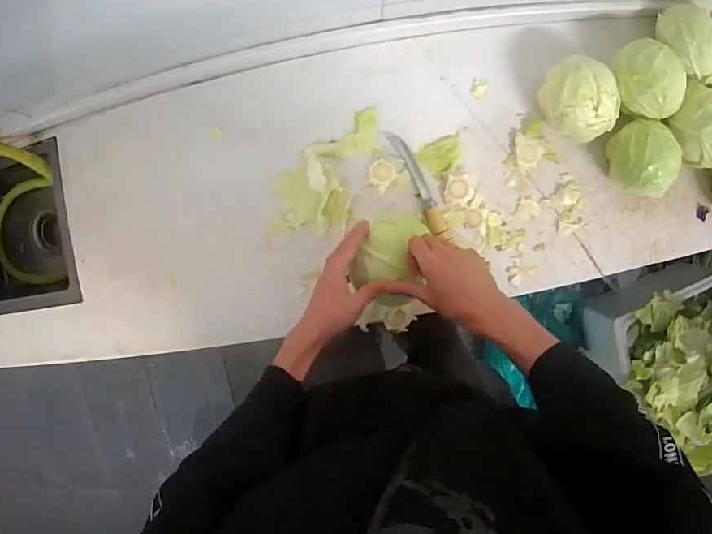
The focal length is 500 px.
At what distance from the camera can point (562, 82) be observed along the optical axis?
0.637m

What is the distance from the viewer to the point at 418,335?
0.998 meters

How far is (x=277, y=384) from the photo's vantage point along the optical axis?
1.734 ft

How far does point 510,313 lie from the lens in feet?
1.733

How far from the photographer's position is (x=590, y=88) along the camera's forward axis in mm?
621

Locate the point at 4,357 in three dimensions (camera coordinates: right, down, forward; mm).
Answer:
(-680, 189, 788)

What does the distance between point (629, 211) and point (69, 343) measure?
3.252ft

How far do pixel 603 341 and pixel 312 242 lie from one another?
3.215 feet

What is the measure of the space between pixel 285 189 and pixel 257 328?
0.743 feet

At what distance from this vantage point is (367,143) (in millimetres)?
734

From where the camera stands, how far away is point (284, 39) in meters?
0.694

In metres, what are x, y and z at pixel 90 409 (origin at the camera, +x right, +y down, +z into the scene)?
(-0.932, 0.520, 1.543)

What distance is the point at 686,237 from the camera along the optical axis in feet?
2.393

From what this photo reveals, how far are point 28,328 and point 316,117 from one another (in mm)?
648

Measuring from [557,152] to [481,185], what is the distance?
13.9 centimetres

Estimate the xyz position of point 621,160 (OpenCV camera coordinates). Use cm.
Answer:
(40.4, -15.5, 66.6)

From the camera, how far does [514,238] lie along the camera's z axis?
2.443 ft
